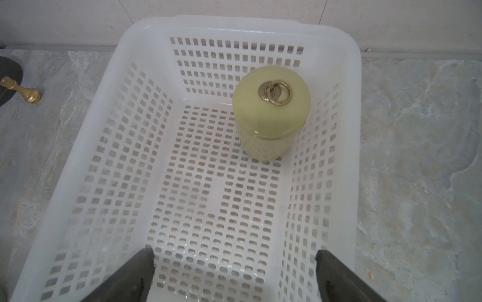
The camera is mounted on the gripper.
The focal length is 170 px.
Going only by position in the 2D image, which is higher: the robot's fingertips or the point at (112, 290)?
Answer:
the robot's fingertips
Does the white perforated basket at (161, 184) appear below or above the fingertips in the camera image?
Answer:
above
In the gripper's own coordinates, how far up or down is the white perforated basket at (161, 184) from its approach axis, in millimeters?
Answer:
down by 66 millimeters
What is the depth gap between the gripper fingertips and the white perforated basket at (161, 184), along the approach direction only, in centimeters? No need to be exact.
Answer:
16 centimeters
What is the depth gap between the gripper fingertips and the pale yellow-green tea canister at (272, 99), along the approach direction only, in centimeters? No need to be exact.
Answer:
11 centimeters
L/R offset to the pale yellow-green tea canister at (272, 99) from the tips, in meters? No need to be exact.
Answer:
right by 0.04 meters
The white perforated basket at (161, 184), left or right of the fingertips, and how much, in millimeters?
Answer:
left by 117 millimeters
